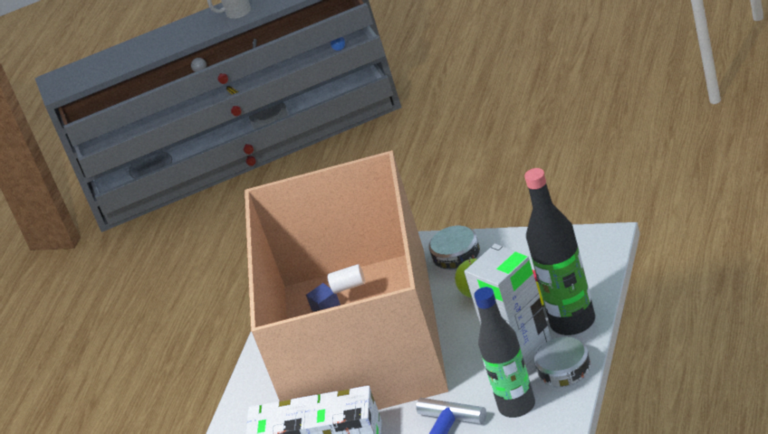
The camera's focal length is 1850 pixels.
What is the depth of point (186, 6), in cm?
590.8
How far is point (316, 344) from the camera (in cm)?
286.6
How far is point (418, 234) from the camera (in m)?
3.230
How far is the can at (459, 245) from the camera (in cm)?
317.1
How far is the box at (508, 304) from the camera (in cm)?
302.7
